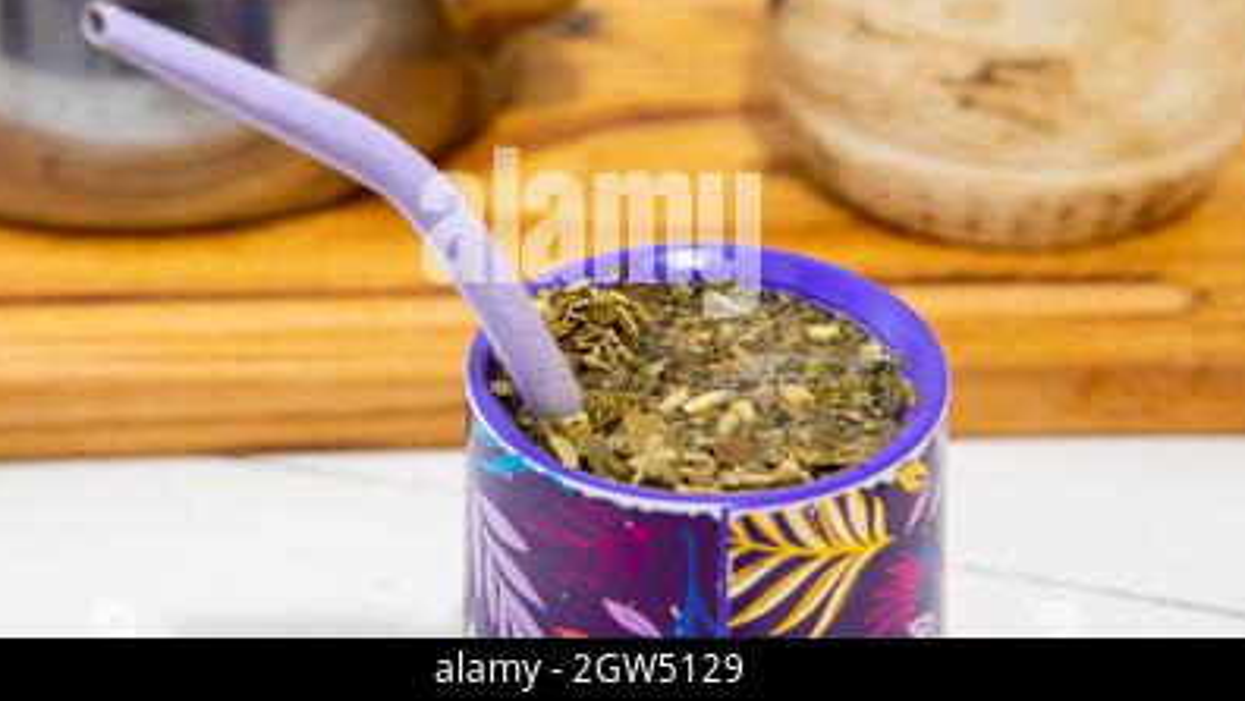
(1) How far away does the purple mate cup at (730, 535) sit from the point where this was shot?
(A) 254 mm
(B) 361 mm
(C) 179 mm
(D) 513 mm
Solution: D
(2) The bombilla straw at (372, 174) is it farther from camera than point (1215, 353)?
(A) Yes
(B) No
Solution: B
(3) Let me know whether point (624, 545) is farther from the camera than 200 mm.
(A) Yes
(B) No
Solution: A
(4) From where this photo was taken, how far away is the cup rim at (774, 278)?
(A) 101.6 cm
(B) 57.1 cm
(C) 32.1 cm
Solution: B
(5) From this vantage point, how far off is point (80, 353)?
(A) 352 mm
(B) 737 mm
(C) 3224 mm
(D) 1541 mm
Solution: B
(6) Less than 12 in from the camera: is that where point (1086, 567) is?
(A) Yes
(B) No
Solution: B
